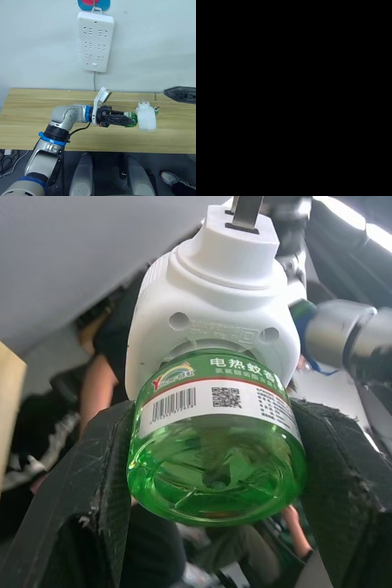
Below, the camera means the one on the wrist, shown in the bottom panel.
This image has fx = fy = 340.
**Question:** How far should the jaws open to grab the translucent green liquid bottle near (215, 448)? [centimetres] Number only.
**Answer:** 3.8

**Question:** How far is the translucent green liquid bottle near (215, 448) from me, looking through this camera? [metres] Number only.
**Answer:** 0.074

